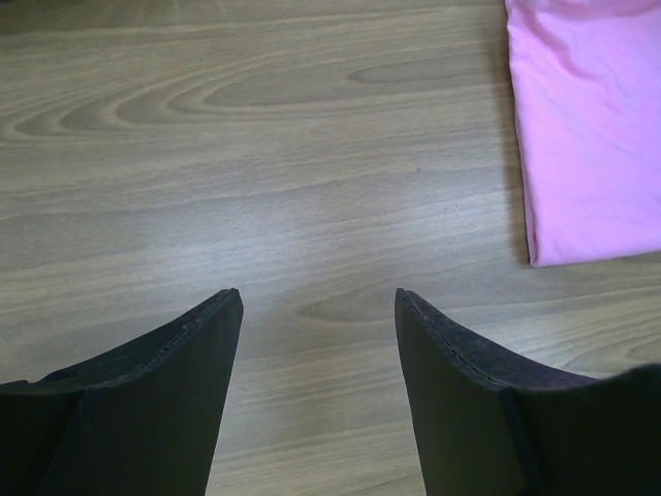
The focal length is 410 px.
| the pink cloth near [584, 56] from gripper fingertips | 10.2 in |
